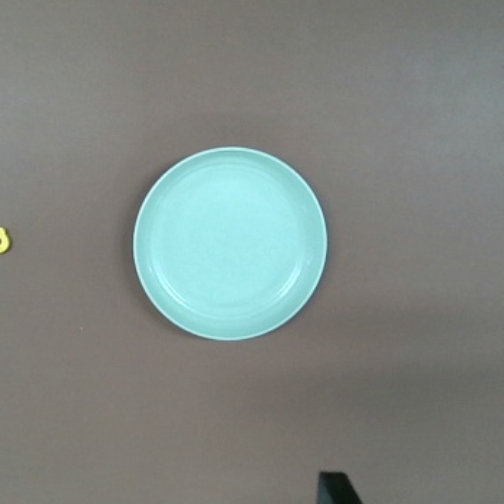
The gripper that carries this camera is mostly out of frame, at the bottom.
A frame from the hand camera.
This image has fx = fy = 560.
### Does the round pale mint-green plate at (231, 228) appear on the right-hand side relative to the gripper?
yes

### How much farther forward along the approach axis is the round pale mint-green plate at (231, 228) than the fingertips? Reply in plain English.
The fingertips would draw even with the round pale mint-green plate at (231, 228) after a forward move of 17.1 inches.

